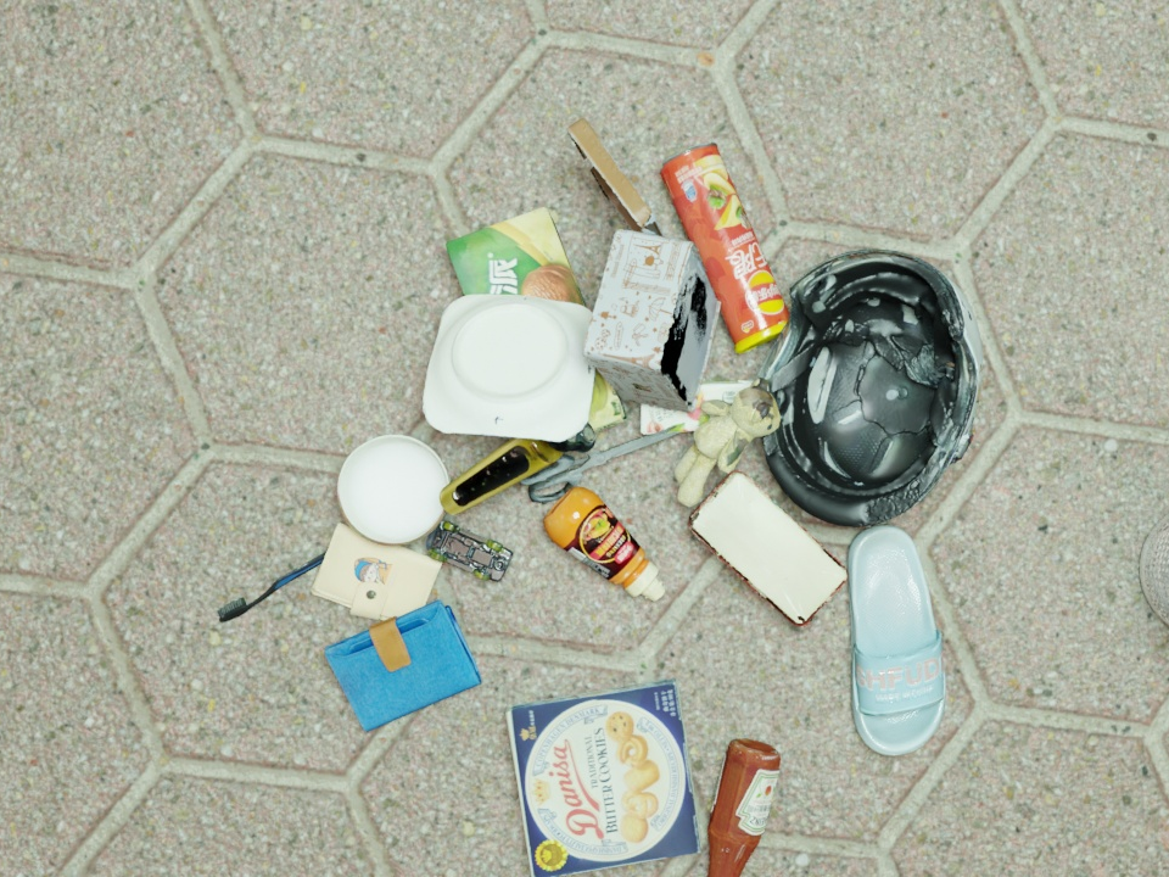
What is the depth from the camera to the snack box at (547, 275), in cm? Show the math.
Opposite edges: (517, 216), (598, 432)
Physical size across the line of sight ≈ 24.2 cm
Apparent size = √((598 − 517)² + (432 − 216)²) = 231 px
Focal length ≈ 1120 px
Depth = focal length × physical size / apparent size = 1120 × 24.2 / 231 = 117.3 cm
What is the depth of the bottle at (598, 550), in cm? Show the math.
Opposite edges: (558, 500), (658, 599)
Physical size across the line of sight ≈ 14.9 cm
Apparent size = √((658 − 558)² + (599 − 500)²) = 141 px
Depth = focal length × physical size / apparent size = 1120 × 14.9 / 141 = 118.4 cm
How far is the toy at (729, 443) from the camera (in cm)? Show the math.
Opposite edges: (676, 498), (777, 402)
Physical size across the line of sight ≈ 14.1 cm
Apparent size = √((777 − 676)² + (498 − 402)²) = 139 px
Depth = focal length × physical size / apparent size = 1120 × 14.1 / 139 = 113.6 cm
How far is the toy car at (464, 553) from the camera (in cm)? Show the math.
Opposite edges: (429, 533), (507, 569)
Physical size across the line of sight ≈ 9.0 cm
Apparent size = √((507 − 429)² + (569 − 533)²) = 86 px
Depth = focal length × physical size / apparent size = 1120 × 9.0 / 86 = 117.2 cm
